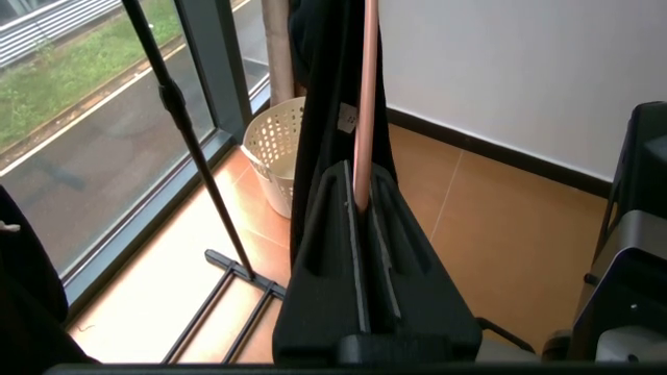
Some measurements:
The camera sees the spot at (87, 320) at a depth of 1085 mm.
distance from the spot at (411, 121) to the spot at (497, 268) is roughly 686 mm
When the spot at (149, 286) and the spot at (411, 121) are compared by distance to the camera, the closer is the spot at (149, 286).
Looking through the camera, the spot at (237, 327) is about 1059 mm away.
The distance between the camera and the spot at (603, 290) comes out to 310 mm.
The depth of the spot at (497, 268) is 1184 mm.
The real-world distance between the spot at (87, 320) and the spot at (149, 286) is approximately 206 mm.
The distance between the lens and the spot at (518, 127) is 1299 mm.
